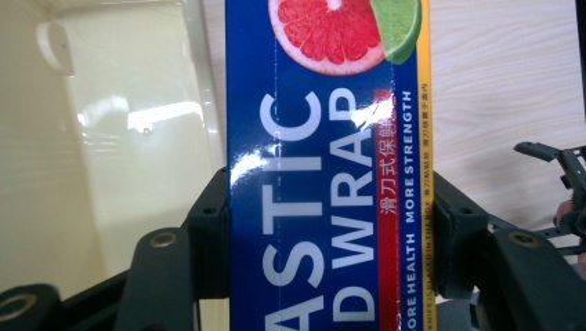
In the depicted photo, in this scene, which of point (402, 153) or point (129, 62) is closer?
point (402, 153)

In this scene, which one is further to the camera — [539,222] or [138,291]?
[539,222]

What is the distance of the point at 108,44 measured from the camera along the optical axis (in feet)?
1.059

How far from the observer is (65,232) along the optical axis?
0.895 feet

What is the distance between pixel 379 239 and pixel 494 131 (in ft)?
1.467

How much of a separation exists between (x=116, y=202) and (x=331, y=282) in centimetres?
32.8

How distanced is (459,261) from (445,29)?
1.384 ft

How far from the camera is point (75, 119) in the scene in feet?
1.039

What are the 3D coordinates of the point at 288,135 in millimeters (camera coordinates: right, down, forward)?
(-1, -8, 77)

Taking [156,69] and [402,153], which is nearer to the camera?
[402,153]

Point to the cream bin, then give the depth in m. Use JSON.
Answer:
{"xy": [118, 151], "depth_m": 0.330}

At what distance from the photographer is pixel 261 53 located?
0.254 feet

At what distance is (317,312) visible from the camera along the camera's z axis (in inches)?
3.02

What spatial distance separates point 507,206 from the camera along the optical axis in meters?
0.443

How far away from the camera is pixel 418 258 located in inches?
3.09

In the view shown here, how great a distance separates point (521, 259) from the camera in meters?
0.060

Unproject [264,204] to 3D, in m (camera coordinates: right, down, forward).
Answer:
(-0.007, 0.010, 0.077)

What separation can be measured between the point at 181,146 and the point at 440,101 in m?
0.341
